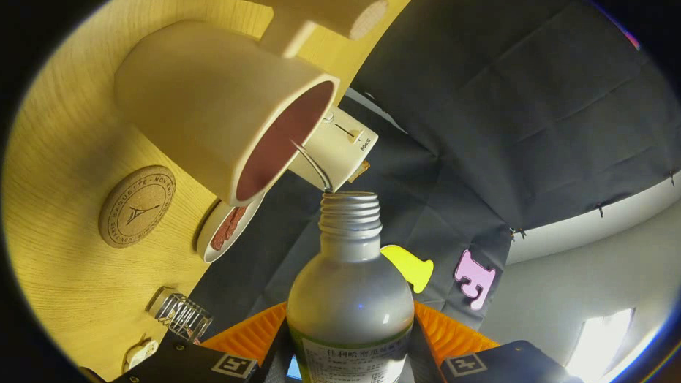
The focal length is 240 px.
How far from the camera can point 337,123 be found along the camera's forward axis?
466mm

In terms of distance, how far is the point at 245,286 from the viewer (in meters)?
0.615

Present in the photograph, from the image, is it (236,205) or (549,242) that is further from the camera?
(549,242)

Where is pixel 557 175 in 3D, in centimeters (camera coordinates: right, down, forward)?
(115.9, -13.4, 89.6)

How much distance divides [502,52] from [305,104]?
100.7 centimetres

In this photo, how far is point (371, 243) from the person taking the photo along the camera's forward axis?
9.9cm

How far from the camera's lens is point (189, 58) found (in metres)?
0.072

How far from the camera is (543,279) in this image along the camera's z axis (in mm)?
1659

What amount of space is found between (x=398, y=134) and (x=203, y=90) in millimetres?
1063

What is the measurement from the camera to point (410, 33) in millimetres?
694

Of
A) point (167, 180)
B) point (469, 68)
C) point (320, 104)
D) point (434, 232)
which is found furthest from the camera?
point (434, 232)

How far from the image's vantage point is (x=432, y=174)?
1059 millimetres

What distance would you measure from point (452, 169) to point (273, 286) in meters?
1.038

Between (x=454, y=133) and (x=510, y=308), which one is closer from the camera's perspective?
(x=454, y=133)

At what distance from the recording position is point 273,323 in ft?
0.332

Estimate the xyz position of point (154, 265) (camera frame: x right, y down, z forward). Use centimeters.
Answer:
(-24.0, 10.1, 22.3)

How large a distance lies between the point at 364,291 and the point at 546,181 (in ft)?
4.653

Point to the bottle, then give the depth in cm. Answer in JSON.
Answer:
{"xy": [350, 316], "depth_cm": 8.2}
